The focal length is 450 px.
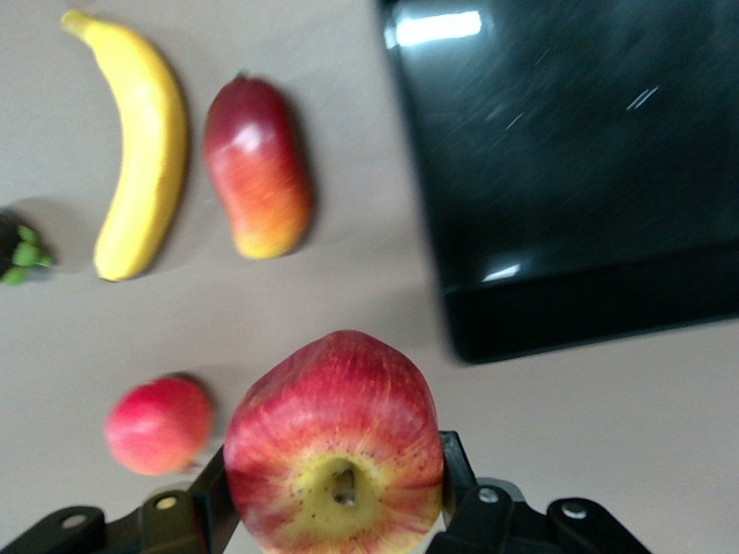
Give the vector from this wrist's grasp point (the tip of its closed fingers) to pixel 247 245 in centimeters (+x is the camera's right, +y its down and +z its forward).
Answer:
(-7.7, -8.8, 14.6)

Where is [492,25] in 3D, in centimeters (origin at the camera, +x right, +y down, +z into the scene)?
(7.8, -16.8, 29.2)

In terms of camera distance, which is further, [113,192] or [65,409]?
[65,409]

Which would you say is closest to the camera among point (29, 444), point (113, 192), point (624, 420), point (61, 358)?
point (113, 192)

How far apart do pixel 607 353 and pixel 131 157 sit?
38.8 centimetres

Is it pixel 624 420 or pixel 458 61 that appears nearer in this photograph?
pixel 458 61

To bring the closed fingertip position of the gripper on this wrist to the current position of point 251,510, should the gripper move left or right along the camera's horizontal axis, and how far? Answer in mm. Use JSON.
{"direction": "left", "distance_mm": 23}

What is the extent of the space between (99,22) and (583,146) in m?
0.343

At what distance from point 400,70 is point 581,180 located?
0.149m

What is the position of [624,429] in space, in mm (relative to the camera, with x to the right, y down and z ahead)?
(215, 127, 380)

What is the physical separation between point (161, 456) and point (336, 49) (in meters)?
0.334

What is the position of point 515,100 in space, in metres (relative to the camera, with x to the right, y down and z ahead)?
(0.097, -0.124, 0.305)

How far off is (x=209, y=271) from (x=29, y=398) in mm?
236

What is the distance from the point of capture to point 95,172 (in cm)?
34.9

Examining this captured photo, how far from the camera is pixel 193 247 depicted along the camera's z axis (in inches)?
14.24

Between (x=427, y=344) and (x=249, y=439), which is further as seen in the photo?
(x=427, y=344)

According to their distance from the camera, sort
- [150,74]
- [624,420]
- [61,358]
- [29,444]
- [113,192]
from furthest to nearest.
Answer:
1. [29,444]
2. [61,358]
3. [624,420]
4. [113,192]
5. [150,74]

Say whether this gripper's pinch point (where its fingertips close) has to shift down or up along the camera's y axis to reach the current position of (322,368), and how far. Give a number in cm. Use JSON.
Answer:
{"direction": "up", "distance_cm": 3.8}

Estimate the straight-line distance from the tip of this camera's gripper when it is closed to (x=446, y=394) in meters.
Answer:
0.233

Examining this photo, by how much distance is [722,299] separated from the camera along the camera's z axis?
0.263 meters

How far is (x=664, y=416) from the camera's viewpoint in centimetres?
37.2

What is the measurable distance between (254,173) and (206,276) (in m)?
0.124

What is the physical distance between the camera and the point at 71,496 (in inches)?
18.16

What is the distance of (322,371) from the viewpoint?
12.2cm

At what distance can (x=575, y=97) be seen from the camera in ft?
0.986

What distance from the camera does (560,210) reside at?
1.065ft

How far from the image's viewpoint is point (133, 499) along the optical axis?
45.5cm
